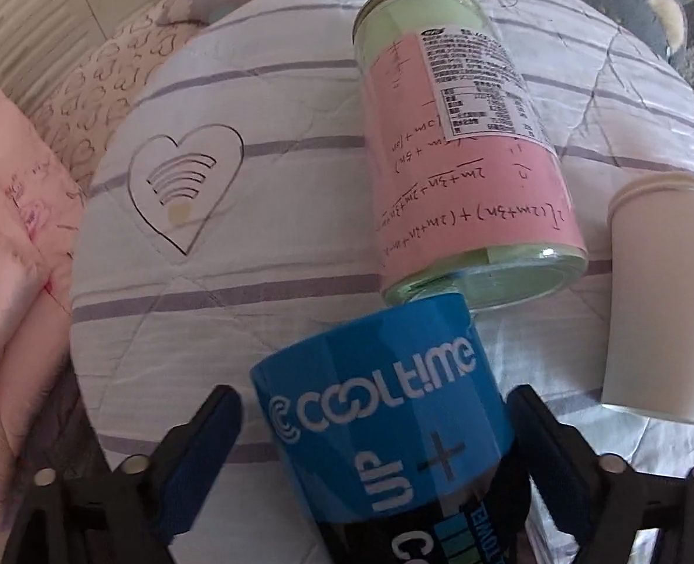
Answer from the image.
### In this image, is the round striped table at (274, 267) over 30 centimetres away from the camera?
nope

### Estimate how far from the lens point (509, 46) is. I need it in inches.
7.4

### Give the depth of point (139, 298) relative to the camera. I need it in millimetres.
138

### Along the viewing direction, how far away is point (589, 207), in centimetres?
15.3

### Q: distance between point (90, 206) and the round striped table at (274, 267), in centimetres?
11.7

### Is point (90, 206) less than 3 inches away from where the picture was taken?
nope

